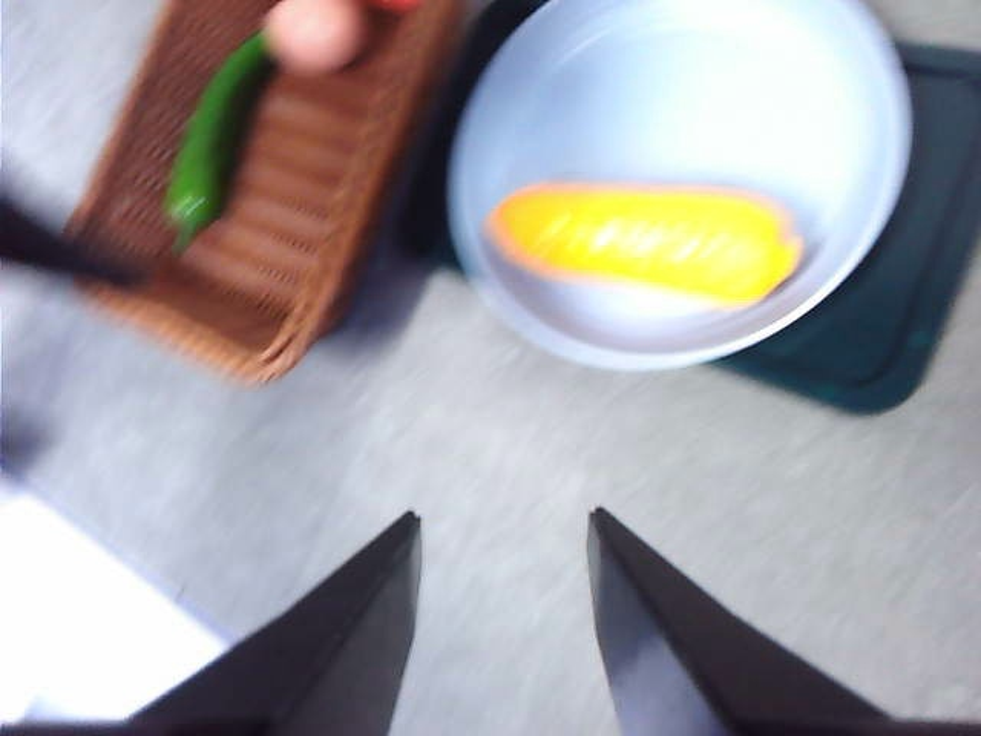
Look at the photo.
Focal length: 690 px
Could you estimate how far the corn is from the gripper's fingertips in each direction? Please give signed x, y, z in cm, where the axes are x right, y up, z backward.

(8.9, 7.8, -15.7)

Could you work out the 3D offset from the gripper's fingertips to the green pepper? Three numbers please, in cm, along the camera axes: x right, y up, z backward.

(-18.0, 15.3, -29.6)

